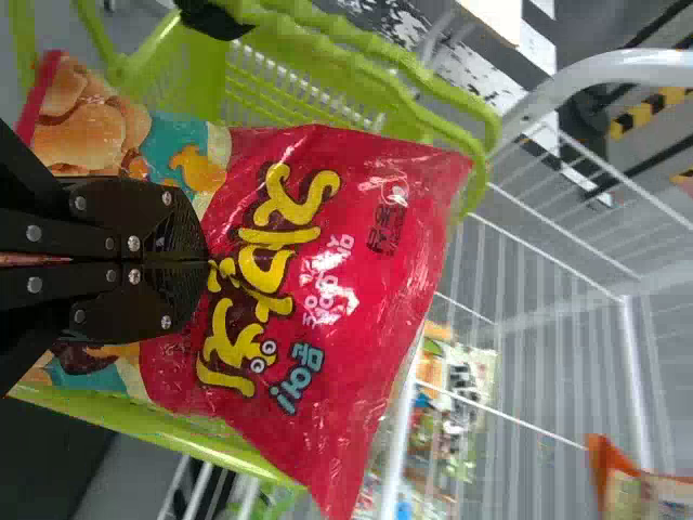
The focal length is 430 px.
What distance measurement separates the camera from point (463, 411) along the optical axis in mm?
508

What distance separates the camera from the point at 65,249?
102 mm

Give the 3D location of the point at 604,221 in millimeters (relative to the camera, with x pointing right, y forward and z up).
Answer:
(1425, 2383, 203)

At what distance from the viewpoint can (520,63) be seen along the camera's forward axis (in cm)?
259.6

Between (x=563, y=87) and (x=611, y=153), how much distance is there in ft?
9.317

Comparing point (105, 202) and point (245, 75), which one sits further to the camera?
point (245, 75)

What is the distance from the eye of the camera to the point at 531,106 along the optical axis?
29.7 cm

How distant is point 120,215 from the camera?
0.398ft

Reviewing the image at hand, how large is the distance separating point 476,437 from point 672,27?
9.915 feet

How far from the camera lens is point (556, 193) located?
86.65 inches

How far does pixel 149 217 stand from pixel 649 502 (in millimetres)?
339

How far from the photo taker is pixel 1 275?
0.278 feet

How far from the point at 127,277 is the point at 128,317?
0.041ft

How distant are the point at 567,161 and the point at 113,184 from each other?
2646 millimetres

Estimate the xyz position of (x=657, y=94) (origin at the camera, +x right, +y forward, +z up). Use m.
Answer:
(1.827, 2.520, 0.973)

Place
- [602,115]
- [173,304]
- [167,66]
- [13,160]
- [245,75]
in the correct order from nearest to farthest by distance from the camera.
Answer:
[13,160]
[173,304]
[167,66]
[245,75]
[602,115]

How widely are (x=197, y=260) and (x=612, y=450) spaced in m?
0.330

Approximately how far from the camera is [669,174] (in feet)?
9.450

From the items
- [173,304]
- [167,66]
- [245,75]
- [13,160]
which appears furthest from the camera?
[245,75]

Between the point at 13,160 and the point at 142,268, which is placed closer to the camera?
the point at 13,160

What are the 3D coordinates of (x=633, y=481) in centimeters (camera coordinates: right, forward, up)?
(19.3, 28.9, -15.4)

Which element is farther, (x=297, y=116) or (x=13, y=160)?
(x=297, y=116)

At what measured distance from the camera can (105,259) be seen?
119 millimetres
